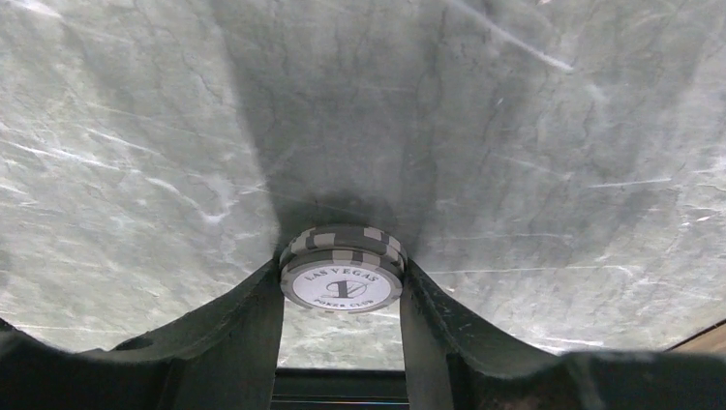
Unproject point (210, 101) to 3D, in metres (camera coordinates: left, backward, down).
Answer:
(0.034, -0.092, -0.023)

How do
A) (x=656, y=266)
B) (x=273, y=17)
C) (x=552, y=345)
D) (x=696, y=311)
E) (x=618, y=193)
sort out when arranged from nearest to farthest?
(x=273, y=17)
(x=618, y=193)
(x=656, y=266)
(x=696, y=311)
(x=552, y=345)

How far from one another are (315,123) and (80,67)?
0.050m

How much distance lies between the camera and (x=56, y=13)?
0.249 feet

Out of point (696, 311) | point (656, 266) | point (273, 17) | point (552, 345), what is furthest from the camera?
point (552, 345)

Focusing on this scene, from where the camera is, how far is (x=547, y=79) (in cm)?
8.7

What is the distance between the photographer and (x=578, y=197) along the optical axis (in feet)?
0.388

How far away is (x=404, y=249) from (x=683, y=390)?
0.333 ft

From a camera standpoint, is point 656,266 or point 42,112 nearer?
point 42,112

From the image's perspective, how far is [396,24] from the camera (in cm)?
7.8

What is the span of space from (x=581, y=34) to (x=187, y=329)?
93 mm

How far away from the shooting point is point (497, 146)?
0.103 meters

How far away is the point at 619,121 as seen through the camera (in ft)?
0.315

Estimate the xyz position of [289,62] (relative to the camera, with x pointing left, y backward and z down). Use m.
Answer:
(0.015, -0.084, -0.029)

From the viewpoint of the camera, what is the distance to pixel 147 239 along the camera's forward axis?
0.451 feet

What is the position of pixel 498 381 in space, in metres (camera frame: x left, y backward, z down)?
(-0.015, -0.046, 0.019)

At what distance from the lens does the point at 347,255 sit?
4.63 inches

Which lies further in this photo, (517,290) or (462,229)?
(517,290)

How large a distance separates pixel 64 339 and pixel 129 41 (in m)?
0.202

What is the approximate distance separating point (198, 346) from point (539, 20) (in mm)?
82

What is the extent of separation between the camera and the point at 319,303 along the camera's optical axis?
0.140 metres

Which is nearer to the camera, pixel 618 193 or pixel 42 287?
pixel 618 193
